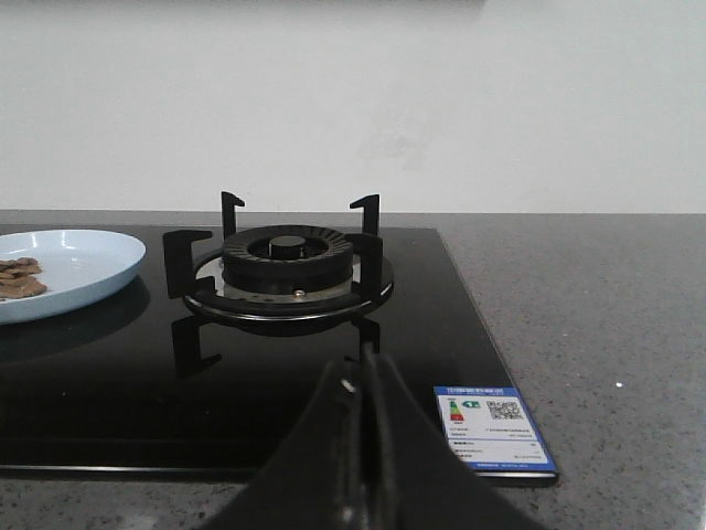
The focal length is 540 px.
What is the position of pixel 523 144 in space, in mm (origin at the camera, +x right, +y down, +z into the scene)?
(227, -141, 712)

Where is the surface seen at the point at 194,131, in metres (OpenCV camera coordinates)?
(-0.200, -0.155, 0.705)

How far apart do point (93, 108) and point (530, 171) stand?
1.873 ft

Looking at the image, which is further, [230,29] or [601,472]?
[230,29]

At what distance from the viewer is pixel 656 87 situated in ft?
2.259

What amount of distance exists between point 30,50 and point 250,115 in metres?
0.275

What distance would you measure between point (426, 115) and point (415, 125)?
18mm

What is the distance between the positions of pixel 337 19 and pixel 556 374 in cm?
50.2

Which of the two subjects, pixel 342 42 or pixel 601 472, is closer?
pixel 601 472

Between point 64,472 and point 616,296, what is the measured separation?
418 mm

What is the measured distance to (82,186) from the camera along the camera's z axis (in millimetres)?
729

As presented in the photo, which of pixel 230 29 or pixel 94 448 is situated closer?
pixel 94 448

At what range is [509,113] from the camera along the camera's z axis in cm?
69.9

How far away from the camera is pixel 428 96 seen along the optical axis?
2.267 ft

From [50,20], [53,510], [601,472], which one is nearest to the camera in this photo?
[53,510]

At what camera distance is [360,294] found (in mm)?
409

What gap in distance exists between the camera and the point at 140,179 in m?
0.726

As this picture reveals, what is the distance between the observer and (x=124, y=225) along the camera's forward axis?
0.645m

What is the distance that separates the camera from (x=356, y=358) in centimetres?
33.6

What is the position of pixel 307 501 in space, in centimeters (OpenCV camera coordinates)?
(-0.5, 3.0, 6.7)

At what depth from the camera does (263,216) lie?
708 millimetres

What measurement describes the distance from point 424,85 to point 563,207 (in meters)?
0.252

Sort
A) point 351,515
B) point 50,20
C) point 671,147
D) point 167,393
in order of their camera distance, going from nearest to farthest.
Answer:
point 351,515, point 167,393, point 50,20, point 671,147
